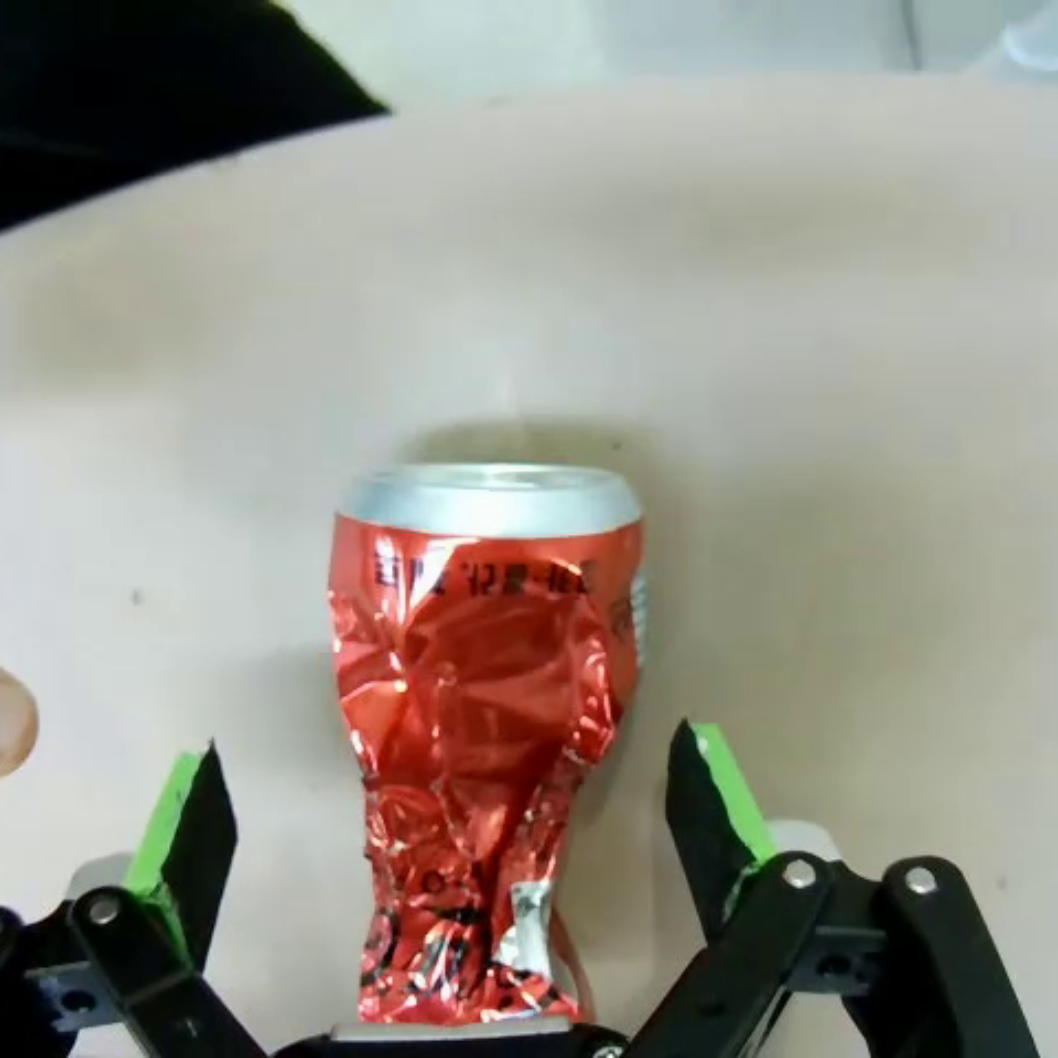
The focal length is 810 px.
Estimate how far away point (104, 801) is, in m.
0.203
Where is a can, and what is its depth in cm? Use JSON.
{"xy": [488, 607], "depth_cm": 12.0}
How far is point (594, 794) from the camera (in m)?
0.169
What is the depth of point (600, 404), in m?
0.151
